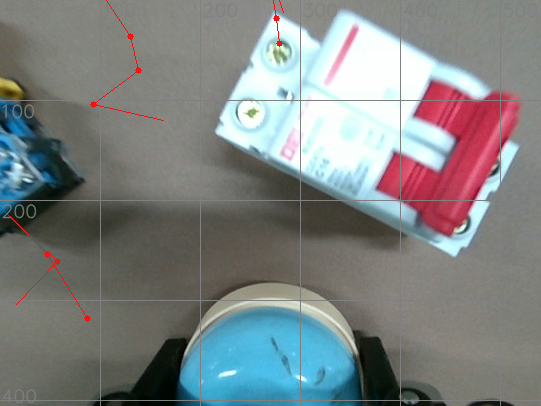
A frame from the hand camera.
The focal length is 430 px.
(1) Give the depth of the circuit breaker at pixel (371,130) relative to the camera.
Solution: 8.9 centimetres
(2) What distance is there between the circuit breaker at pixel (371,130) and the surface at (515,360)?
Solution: 12.6 centimetres
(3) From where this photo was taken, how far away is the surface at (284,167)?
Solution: 9.6 centimetres
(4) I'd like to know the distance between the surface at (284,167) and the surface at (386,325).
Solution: 9.0 centimetres
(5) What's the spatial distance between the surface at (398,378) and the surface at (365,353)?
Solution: 3.1 centimetres
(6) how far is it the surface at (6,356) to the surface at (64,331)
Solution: 2.2 centimetres
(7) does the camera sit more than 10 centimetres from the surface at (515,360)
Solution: Yep
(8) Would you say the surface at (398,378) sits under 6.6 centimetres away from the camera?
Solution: Nope
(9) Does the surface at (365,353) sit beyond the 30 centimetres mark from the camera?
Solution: Nope
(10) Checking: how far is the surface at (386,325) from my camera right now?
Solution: 15.6 centimetres
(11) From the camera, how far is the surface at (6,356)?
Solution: 16.0 centimetres
